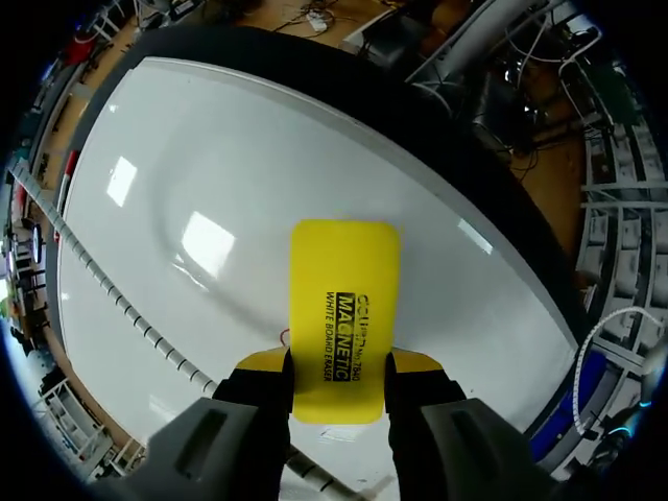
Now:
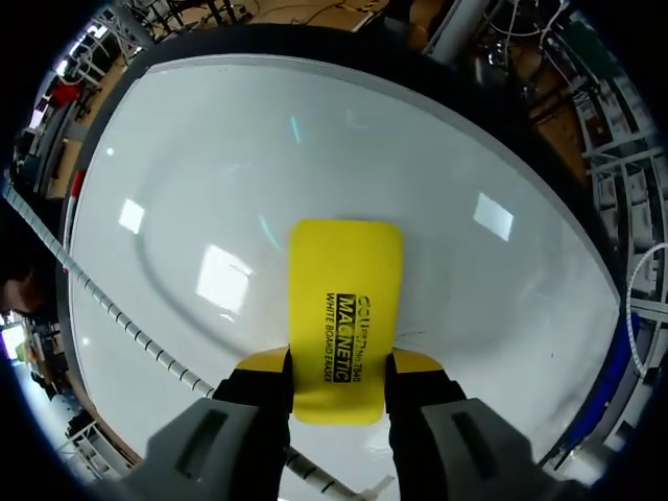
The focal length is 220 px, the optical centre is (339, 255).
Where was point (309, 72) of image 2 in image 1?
[264, 96]
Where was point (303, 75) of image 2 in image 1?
[258, 99]
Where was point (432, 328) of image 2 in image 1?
hidden
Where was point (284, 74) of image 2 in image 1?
[243, 96]
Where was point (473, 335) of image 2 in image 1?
hidden
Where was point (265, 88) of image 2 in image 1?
[224, 110]
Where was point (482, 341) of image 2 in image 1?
hidden
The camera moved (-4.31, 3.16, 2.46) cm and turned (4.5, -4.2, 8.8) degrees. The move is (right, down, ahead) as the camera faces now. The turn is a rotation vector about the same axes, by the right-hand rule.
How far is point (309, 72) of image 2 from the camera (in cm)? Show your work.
Same point in image 1: (264, 96)
Lens distortion: too large to triangulate
Depth by eye ~ 11.9 cm
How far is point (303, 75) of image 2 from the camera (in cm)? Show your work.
Same point in image 1: (258, 99)
Lens distortion: too large to triangulate
Depth by eye ~ 11.9 cm
